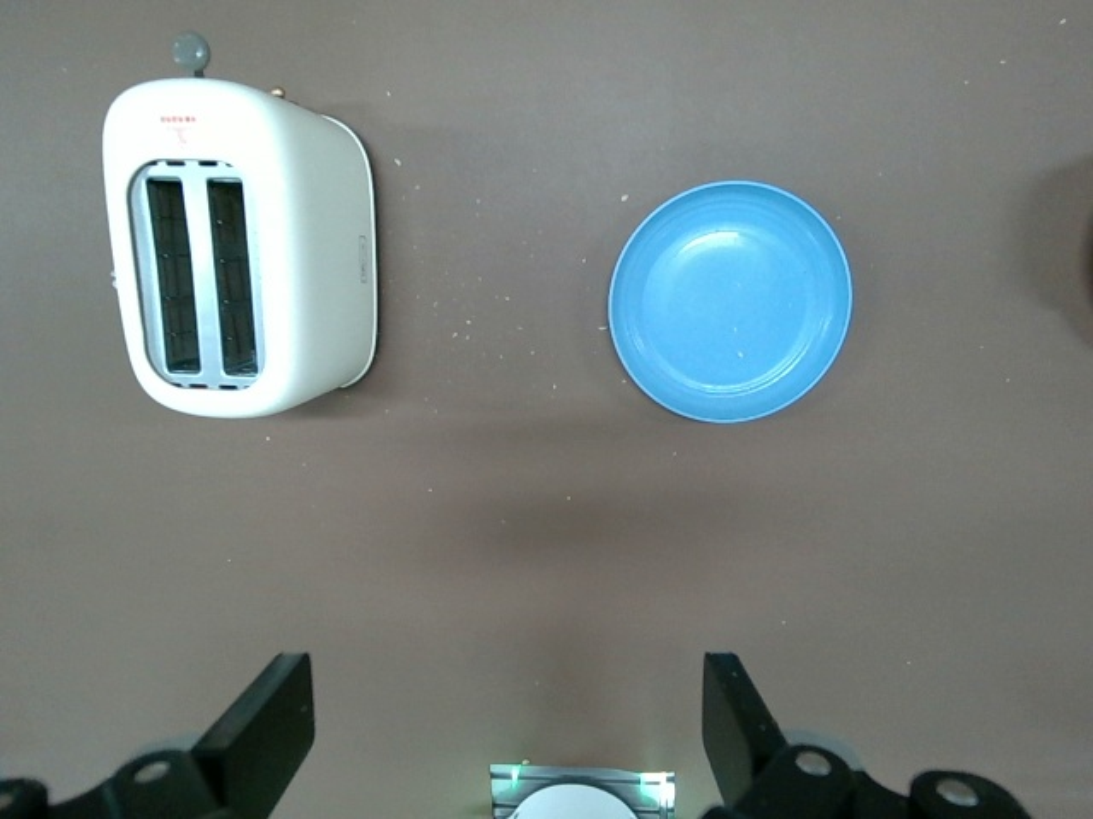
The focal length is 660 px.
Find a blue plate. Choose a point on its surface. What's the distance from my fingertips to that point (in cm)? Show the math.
Where the fingertips would meet: pixel (510, 666), depth ≈ 16.4 cm
Blue plate: pixel (730, 299), depth ≈ 56.3 cm
Forward = object depth - fingertip depth = 56.3 - 16.4 = 39.9 cm
Right of the fingertips ≈ 16.1 cm
Down from the fingertips ≈ -16.2 cm
Straight-line distance = √(forward² + right² + down²) = √(39.9² + 16.1² + (-16.2)²) = 46.0 cm
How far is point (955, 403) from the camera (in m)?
0.572
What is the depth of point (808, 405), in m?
0.584
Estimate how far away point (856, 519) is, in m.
0.605
